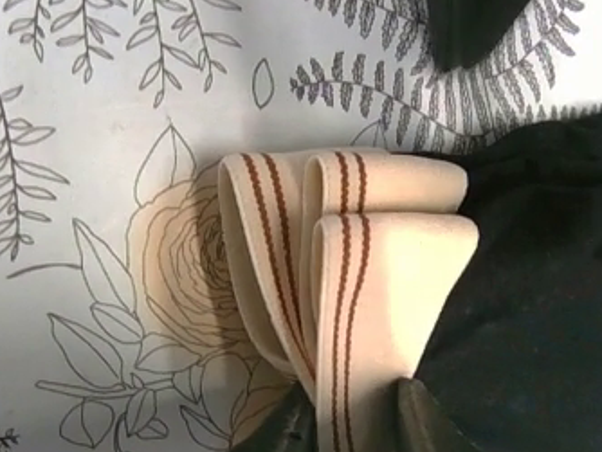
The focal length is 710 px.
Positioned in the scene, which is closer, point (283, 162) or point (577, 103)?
point (283, 162)

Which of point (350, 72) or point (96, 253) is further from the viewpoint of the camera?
point (350, 72)

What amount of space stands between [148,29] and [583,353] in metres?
0.124

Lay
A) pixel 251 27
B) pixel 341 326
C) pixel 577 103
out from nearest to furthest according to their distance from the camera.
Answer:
pixel 341 326 → pixel 251 27 → pixel 577 103

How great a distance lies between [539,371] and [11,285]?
117mm

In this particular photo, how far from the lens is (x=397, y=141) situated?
160 millimetres

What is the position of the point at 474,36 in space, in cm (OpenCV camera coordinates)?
(3.7, -4.0, 15.2)

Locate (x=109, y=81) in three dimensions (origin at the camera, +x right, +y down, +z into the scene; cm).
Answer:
(-3.4, -2.5, 13.4)

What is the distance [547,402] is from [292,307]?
3.01 inches

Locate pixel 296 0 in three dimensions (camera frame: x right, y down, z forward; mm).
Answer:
(-1, -45, 149)

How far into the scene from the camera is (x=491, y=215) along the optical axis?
0.163 metres

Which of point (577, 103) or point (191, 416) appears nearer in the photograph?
point (191, 416)

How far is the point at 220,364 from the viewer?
5.64 inches

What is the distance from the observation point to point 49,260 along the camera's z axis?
12.9cm

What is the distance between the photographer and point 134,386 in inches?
5.35

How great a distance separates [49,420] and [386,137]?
90mm

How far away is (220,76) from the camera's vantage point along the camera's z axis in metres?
0.142

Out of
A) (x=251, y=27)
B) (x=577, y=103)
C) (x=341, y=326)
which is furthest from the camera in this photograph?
(x=577, y=103)

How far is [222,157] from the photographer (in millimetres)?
143

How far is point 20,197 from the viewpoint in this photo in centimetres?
12.7

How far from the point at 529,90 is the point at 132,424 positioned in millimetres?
122

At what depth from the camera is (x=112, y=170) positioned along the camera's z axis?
0.439ft

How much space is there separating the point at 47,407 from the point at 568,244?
121mm
